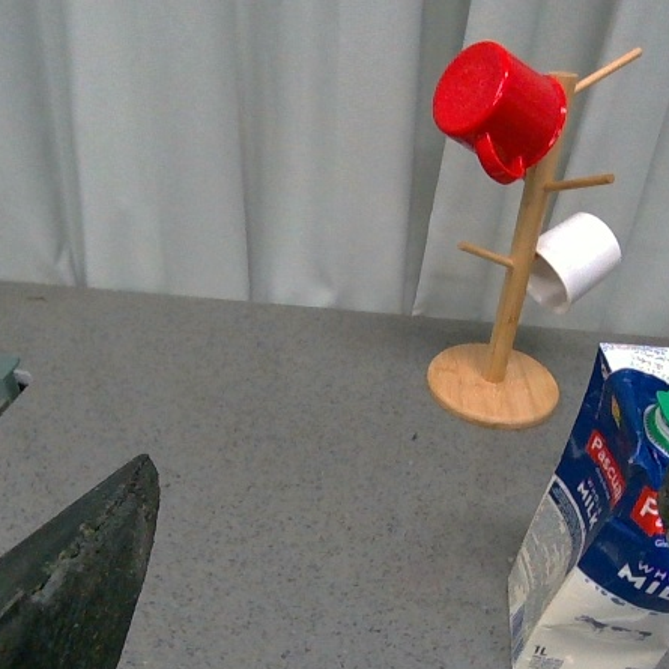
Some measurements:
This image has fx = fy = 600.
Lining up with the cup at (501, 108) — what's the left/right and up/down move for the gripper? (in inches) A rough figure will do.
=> 4 right, 1 up
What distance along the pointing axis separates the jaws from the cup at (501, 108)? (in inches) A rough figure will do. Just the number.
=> 14
